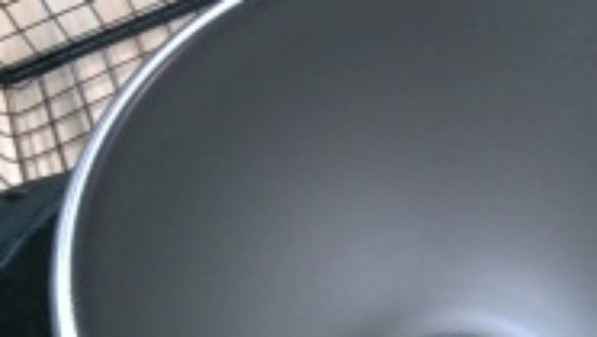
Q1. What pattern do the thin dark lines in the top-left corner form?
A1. Grid

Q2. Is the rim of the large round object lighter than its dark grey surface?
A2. Yes, the rim is lighter than the surface.

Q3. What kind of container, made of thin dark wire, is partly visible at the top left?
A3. Basket

Q4. For the spot at pixel [531, 325] and the spot at pixel [20, 49], which is farther from the camera?
A4. The spot at pixel [20, 49] is the farther one.

Q5. What's the camera's distance to the spot @ [483, 242]?
A5. 11.0 centimetres, roughly.

